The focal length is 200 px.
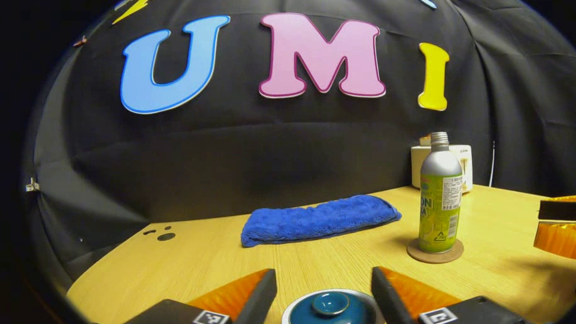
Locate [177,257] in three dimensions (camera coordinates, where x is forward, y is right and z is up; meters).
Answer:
(0.328, -0.239, -0.211)

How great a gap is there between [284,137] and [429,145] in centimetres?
46.4

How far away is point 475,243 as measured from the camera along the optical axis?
18.8cm

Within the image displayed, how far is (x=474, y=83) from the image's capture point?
0.533m

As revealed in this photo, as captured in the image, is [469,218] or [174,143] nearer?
[469,218]

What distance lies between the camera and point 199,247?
14.90 inches

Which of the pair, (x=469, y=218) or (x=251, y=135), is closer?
(x=469, y=218)

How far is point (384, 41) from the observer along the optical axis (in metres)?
0.485

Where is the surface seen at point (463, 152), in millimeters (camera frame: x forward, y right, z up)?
(427, 510, 51)

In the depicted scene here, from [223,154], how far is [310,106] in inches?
10.57

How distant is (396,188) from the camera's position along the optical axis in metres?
0.623

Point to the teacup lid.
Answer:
(331, 319)

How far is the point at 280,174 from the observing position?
0.551m

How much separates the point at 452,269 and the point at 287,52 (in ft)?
2.018

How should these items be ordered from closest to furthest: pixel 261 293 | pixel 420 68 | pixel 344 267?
pixel 261 293
pixel 344 267
pixel 420 68

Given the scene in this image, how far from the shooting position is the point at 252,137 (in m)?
0.512

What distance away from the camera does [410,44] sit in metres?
0.492

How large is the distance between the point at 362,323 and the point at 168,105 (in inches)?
22.77
